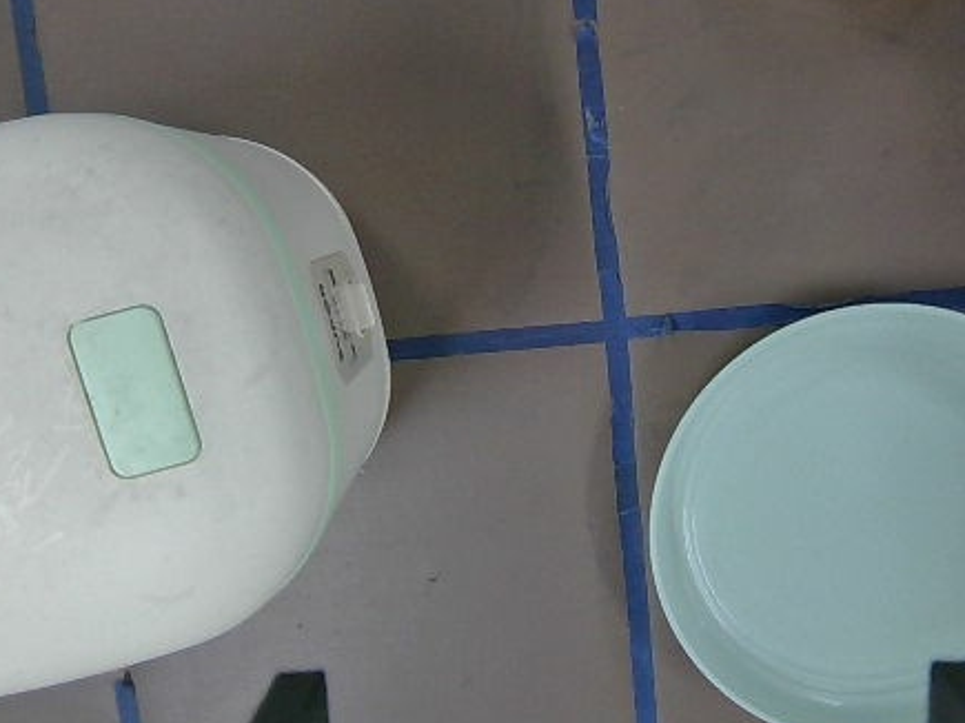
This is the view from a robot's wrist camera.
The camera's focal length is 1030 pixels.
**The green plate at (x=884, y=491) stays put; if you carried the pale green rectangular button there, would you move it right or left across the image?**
Right

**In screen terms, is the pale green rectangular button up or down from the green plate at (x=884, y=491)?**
Up

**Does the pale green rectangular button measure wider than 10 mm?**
Yep

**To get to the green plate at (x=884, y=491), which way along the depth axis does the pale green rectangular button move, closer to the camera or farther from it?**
Farther

